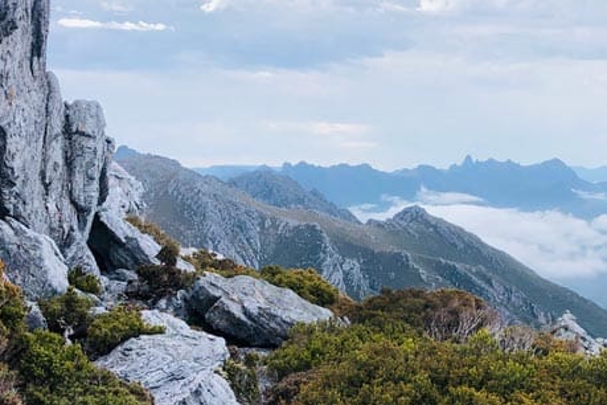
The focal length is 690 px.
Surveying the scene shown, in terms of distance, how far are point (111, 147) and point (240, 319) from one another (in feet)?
48.8

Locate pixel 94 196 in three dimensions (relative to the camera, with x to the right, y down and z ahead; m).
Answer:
(-10.09, -0.22, 33.32)

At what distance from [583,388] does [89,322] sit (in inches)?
582

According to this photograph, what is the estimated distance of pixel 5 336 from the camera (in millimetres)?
15647

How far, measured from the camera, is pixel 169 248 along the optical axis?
35111mm

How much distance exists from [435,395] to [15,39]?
68.3 feet

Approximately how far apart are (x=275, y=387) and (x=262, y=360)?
3.32 meters

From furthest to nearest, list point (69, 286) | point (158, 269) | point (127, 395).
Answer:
point (158, 269)
point (69, 286)
point (127, 395)

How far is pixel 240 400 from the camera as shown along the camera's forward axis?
2046 cm

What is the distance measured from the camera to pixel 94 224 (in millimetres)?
36796

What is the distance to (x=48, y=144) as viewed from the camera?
29919mm

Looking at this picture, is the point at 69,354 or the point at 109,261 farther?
the point at 109,261

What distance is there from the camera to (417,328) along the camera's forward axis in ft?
87.8

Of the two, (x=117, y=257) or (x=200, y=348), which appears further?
(x=117, y=257)

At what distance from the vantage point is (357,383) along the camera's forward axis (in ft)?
58.7

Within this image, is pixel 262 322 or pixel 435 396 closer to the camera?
pixel 435 396

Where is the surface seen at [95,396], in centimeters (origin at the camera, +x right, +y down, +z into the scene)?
(-476, 444, 1528)

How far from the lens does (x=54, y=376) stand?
15.8m

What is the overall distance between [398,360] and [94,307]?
1141 centimetres

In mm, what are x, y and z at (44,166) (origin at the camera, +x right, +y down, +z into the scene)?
(-11060, -1483, 29577)

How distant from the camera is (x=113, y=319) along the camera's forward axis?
843 inches

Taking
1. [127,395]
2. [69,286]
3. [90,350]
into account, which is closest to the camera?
[127,395]

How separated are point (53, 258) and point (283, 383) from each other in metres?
10.4
